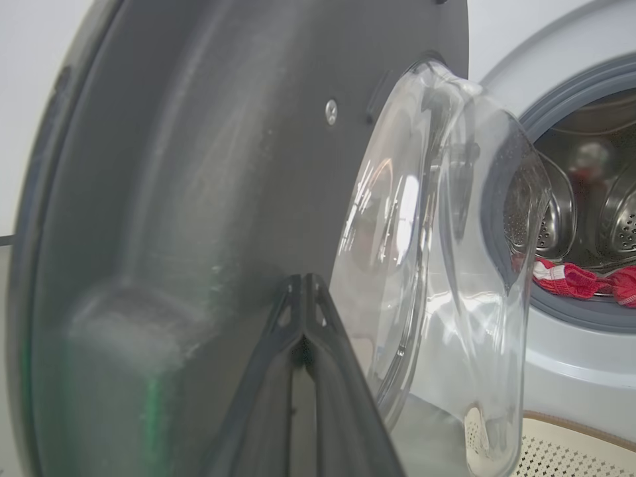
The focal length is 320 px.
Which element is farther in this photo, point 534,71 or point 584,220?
point 584,220

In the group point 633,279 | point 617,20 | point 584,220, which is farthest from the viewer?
point 584,220

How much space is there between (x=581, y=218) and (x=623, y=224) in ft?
0.240

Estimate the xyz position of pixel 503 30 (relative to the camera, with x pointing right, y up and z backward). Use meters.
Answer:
(0.201, 0.225, -0.357)

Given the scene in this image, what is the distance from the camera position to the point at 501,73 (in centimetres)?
38.4

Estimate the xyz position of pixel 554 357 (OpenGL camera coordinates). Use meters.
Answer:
(0.357, -0.179, -0.482)

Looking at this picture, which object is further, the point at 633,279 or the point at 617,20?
the point at 633,279

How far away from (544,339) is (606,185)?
0.404 meters

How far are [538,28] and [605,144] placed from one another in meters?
0.455

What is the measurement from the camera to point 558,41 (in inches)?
13.93

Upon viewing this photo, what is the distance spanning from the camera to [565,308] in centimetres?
46.3

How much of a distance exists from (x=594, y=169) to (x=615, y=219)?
0.113 m

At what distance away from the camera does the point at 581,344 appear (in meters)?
0.460

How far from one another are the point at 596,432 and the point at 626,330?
178 mm

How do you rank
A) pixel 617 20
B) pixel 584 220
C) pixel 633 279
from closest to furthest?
pixel 617 20 → pixel 633 279 → pixel 584 220

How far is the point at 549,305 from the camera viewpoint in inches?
18.64

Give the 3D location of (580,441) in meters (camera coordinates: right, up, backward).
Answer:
(0.405, -0.313, -0.480)

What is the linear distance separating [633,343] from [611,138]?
0.428m

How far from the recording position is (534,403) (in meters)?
0.526

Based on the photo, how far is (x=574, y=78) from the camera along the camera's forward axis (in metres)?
0.360

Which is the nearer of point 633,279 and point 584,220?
point 633,279

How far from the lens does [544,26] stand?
1.132 feet

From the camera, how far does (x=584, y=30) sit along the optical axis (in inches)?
13.38
